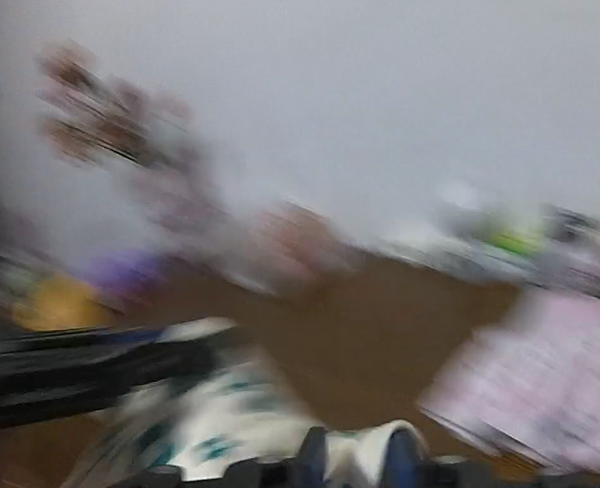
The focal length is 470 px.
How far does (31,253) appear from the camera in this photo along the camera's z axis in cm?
253.6

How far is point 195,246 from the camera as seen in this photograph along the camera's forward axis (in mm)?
1091

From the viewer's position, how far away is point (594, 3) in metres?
0.453

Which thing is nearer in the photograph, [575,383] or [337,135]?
[575,383]

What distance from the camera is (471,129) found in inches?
25.57

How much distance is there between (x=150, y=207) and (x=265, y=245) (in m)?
0.427

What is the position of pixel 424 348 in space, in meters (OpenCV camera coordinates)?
(0.149, 0.124, 0.545)

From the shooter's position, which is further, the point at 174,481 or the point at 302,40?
the point at 302,40

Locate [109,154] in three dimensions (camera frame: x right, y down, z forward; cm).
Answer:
(-44.8, -22.1, 103.8)

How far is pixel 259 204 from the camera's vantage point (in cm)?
101.8

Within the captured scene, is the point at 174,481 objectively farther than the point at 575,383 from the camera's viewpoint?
No

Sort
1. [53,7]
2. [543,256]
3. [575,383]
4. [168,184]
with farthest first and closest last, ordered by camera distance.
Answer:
[53,7], [168,184], [543,256], [575,383]

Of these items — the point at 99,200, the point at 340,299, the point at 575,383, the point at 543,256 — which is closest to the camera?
the point at 575,383

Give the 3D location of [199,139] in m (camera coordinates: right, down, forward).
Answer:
(-0.232, -0.242, 1.057)

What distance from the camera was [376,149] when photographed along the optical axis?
0.775 meters

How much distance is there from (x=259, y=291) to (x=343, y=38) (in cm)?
45.4

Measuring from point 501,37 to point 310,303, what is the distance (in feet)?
1.604

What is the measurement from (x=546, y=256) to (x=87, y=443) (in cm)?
66.3

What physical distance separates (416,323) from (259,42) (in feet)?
1.921

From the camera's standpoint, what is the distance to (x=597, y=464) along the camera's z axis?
0.280 meters

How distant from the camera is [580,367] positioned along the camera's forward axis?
1.053 feet

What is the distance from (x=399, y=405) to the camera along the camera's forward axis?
0.462m

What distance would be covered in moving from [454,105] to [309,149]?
30.0 centimetres
